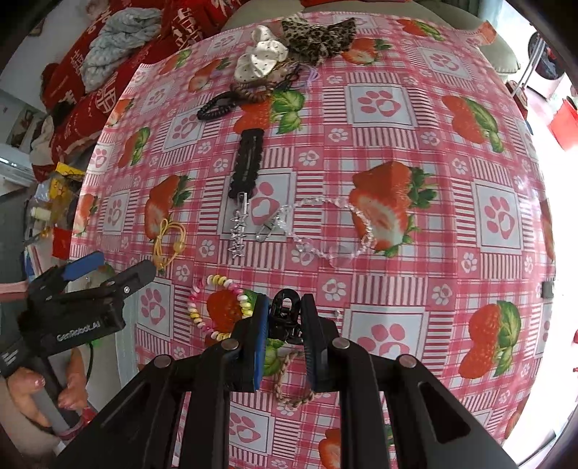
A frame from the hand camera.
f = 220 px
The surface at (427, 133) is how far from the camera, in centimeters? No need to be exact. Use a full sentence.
The estimated depth of the surface at (427, 133) from the camera is 17 cm.
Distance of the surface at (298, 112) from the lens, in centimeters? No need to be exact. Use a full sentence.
The surface at (298, 112) appears at a camera distance of 22 cm.
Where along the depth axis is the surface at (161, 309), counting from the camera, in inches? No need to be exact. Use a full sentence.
The depth of the surface at (161, 309) is 9 in.
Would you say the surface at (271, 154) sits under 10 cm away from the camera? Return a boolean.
False
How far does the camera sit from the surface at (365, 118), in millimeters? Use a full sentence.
Seen from the camera, the surface at (365, 118) lies at a depth of 194 mm.
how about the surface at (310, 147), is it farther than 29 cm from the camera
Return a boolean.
False
